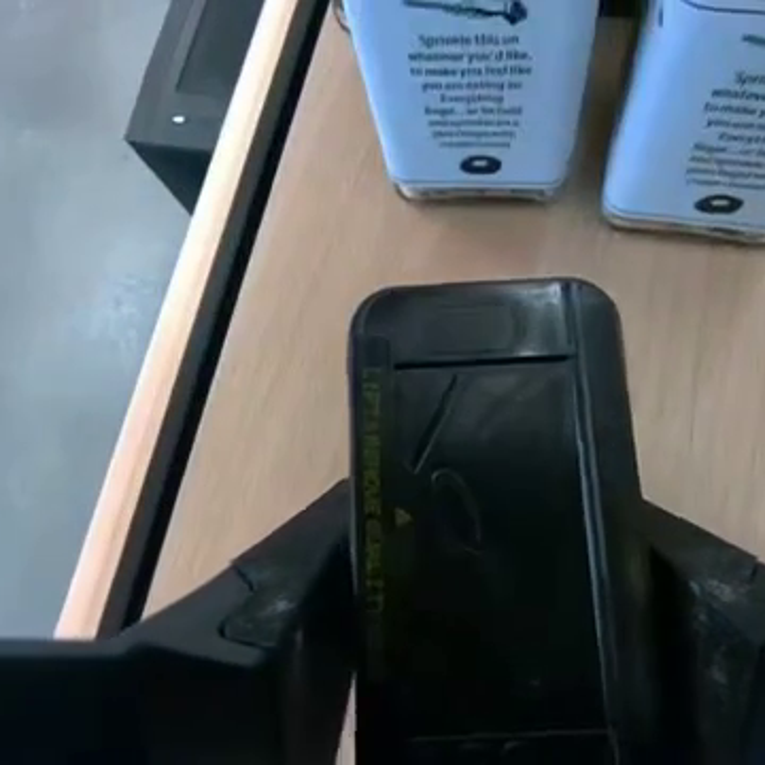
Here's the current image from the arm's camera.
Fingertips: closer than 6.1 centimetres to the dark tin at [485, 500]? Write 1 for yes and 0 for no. 1
